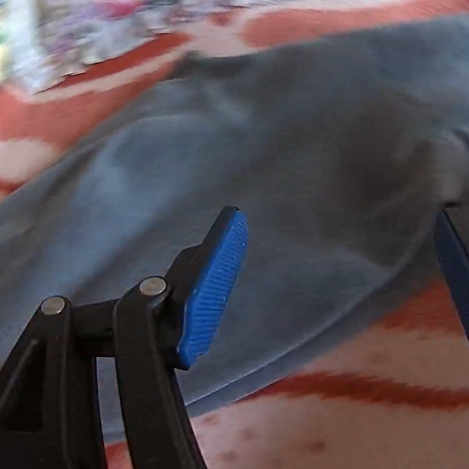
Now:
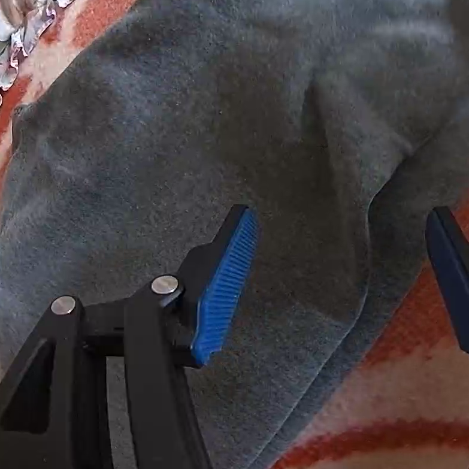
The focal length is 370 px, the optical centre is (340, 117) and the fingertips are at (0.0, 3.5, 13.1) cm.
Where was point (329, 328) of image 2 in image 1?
[354, 288]
